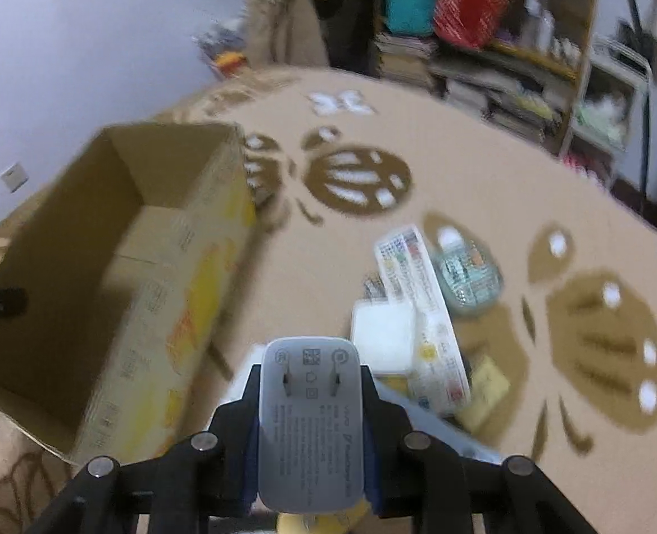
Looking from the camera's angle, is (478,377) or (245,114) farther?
(245,114)

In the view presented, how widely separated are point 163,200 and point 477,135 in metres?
0.400

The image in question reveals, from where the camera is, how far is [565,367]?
0.224 m

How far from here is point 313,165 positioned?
1.207ft

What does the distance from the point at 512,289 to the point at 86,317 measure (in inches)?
15.09

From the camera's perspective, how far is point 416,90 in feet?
3.476

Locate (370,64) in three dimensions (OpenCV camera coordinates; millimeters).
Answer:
(162, -741, 1109)

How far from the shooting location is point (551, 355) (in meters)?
0.232

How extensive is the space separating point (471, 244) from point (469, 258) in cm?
1.5

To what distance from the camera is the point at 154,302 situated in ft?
0.570

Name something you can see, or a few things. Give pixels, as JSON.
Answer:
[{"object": "red bag", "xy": [474, 4]}]

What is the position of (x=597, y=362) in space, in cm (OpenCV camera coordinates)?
(23.0, 7.5, 22.0)

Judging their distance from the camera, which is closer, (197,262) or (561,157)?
(197,262)

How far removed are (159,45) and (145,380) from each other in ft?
4.327

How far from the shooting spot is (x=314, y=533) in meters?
0.171

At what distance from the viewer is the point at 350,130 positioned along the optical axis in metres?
0.414

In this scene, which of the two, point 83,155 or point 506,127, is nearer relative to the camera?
point 83,155

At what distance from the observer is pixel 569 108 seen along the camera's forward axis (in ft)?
2.509
